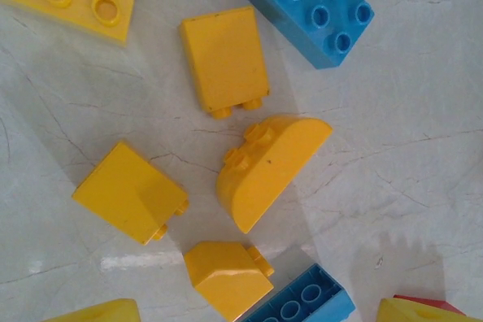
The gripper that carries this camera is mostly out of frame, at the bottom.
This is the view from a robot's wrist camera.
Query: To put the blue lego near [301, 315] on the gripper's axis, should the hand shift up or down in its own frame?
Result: Move down.
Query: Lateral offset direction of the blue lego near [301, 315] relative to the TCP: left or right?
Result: For the blue lego near [301, 315], it's right.
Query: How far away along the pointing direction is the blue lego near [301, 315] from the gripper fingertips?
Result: Approx. 68 mm.
